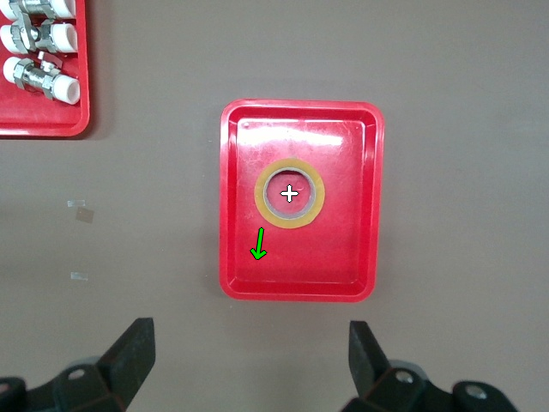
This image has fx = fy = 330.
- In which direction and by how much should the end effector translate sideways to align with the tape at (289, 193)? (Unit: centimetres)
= 3.7 right
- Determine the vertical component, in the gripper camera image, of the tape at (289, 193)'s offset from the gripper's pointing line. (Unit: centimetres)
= 3.5 up
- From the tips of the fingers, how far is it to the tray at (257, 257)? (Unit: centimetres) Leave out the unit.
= 42.7
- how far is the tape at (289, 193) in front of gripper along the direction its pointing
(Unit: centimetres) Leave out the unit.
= 42.1
